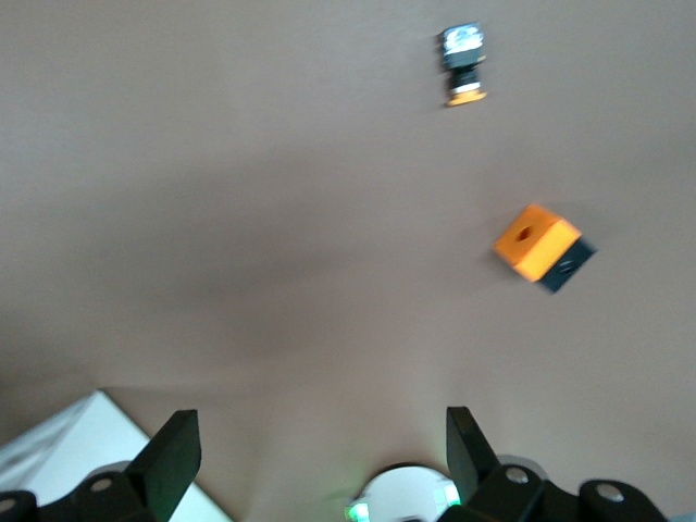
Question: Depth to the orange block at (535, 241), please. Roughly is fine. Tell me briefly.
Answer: Roughly 48 centimetres.

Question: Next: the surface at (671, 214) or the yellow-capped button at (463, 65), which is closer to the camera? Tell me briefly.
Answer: The yellow-capped button at (463, 65).

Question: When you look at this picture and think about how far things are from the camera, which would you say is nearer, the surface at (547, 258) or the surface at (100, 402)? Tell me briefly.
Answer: That's the surface at (547, 258).

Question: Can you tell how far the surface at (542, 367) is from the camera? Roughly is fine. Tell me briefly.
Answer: About 62 centimetres from the camera.

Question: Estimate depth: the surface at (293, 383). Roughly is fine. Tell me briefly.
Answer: Looks like 61 centimetres.

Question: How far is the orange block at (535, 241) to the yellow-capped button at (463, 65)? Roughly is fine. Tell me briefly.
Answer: About 21 centimetres, straight-line.

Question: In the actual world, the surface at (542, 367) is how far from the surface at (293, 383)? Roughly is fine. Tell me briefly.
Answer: Estimated: 37 centimetres.

